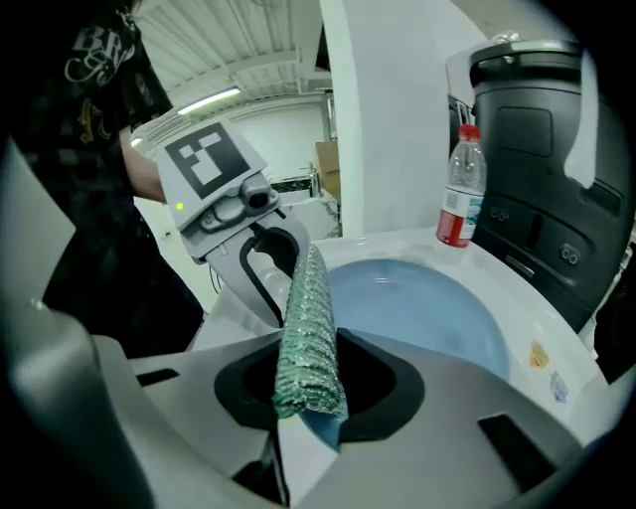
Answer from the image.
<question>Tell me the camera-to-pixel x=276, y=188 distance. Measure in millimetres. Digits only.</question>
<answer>1331</answer>
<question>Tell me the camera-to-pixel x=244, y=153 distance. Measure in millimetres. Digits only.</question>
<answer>108</answer>
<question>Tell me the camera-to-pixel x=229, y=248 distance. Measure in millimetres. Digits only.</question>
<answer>125</answer>
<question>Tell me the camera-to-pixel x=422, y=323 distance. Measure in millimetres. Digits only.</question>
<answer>165</answer>
